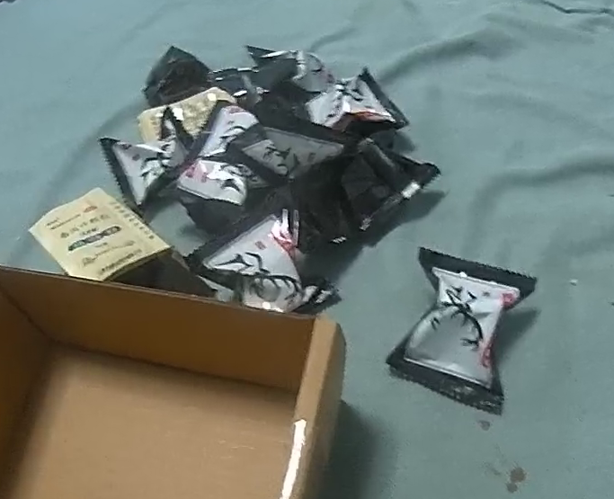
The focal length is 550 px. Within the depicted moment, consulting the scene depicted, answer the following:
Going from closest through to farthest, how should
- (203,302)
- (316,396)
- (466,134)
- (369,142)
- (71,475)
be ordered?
1. (316,396)
2. (203,302)
3. (71,475)
4. (369,142)
5. (466,134)

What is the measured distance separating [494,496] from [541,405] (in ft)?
0.163

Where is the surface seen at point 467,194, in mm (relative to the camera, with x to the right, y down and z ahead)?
(92, -34, 313)

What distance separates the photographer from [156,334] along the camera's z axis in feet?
0.790

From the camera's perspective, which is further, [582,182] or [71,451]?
[582,182]

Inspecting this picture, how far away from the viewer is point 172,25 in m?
0.493

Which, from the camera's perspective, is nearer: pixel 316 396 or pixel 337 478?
pixel 316 396

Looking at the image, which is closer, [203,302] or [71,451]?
[203,302]

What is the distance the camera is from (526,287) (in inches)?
9.68

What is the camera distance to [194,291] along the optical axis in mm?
254

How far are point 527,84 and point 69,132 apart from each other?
0.345 m

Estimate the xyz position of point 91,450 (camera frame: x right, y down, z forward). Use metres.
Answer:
(-0.108, 0.094, 0.245)

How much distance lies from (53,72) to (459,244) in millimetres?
413

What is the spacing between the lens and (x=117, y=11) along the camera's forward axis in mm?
543

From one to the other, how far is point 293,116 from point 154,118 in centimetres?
11.8

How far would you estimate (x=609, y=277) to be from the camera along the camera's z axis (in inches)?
10.54

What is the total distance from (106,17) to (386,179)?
0.416 m

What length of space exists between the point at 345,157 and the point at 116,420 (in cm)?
17.7

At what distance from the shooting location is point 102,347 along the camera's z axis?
0.269 meters

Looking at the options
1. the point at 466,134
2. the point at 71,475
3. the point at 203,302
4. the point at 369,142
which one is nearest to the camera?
the point at 203,302

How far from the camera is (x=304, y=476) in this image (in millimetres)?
164

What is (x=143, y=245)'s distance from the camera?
25.6cm

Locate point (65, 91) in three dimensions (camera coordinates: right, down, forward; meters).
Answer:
(-0.214, -0.147, 0.448)
